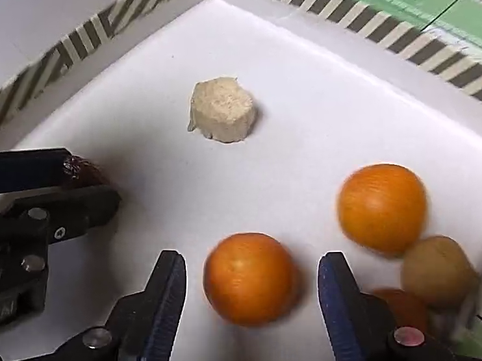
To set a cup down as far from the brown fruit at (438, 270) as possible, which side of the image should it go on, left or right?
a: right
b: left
b
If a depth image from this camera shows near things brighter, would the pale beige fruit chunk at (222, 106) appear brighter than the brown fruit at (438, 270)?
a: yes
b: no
b
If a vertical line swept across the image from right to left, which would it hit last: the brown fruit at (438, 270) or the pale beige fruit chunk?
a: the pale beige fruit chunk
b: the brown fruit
a
